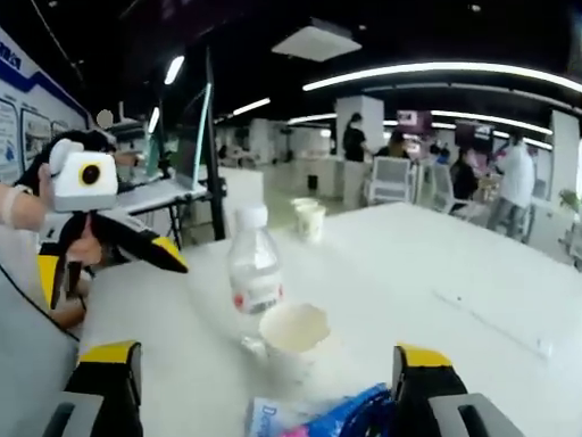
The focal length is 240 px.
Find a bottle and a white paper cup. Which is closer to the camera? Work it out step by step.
Bottle: pixel (255, 268), depth ≈ 24.3 cm
White paper cup: pixel (310, 216), depth ≈ 56.9 cm
Depths: 24.3 < 56.9
Closer to the camera: bottle
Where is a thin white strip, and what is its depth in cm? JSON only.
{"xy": [424, 66], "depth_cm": 221.6}
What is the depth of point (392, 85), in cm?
374.0
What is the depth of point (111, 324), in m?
0.321
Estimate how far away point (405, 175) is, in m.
2.299
